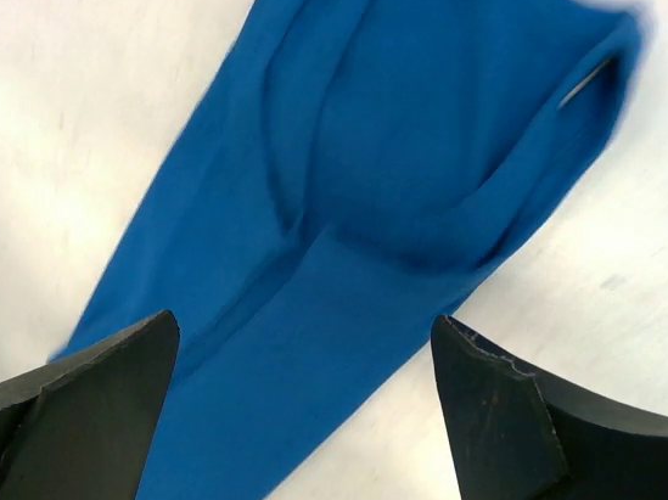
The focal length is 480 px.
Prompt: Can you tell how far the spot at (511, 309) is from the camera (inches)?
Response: Somewhere near 10.7 in.

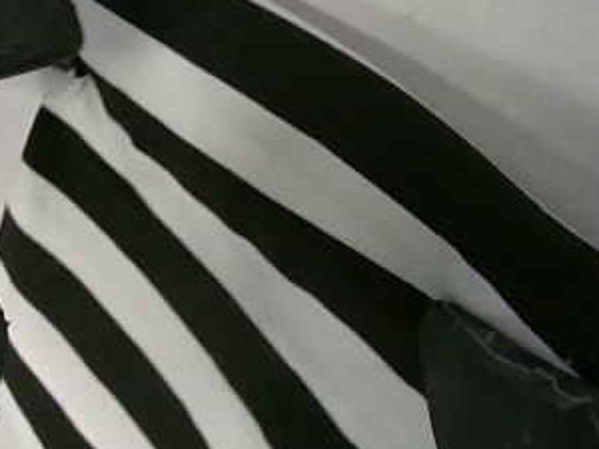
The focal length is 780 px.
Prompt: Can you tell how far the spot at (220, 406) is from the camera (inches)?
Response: Somewhere near 8.5 in.

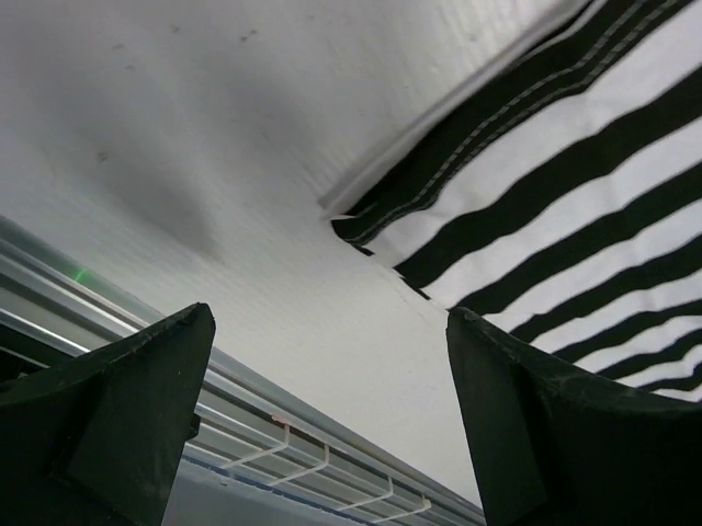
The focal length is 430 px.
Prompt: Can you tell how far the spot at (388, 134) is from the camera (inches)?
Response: Somewhere near 5.1 in.

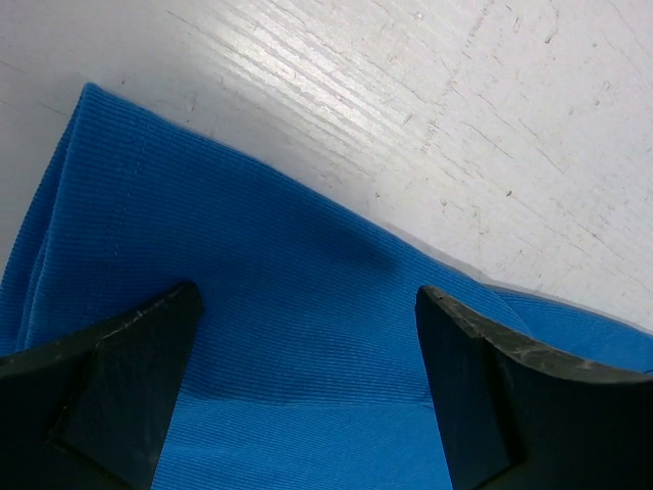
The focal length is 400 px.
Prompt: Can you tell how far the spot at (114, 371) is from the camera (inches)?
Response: Somewhere near 3.6 in.

